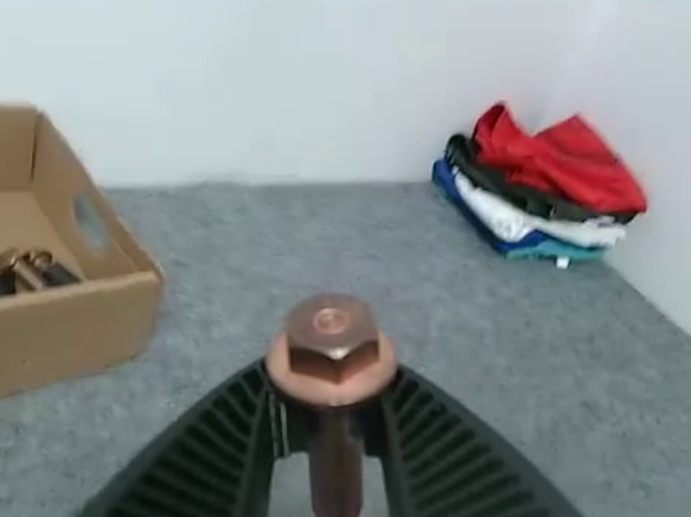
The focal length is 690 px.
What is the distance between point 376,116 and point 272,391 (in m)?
0.57

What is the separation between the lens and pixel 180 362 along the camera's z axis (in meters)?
0.43

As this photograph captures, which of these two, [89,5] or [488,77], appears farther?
[488,77]

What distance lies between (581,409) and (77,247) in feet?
1.27

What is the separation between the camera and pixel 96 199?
43.8 centimetres

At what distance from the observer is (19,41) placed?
456mm

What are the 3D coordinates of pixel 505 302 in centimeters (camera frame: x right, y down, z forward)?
(14.5, 4.0, 61.7)

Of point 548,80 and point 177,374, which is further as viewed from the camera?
point 548,80

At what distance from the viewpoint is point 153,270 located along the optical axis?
0.39m

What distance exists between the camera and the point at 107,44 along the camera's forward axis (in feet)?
1.59

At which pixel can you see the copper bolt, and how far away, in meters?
(334, 496), 0.126 meters

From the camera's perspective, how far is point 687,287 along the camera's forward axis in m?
0.68

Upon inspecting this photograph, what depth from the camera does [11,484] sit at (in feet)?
1.10

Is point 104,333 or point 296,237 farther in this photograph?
point 296,237

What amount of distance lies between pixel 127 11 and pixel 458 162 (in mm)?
365

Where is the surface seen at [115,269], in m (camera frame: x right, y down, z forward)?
(-0.141, 0.006, 0.428)

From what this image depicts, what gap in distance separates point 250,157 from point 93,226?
7.76 inches

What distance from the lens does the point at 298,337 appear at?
0.12m
